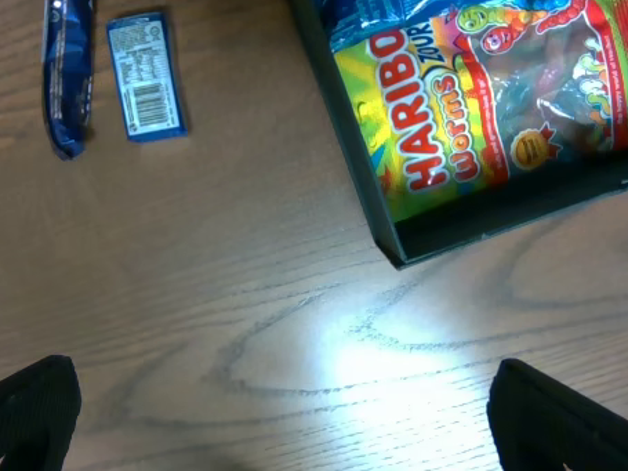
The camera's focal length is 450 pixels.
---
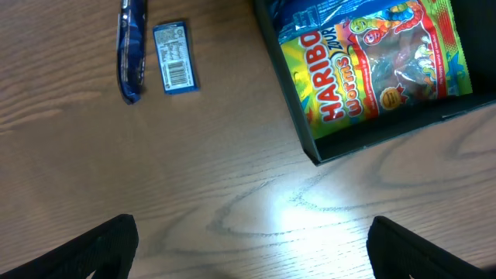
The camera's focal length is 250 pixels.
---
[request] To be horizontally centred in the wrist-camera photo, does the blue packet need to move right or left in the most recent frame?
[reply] Right.
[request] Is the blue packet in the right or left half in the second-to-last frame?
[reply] Left.
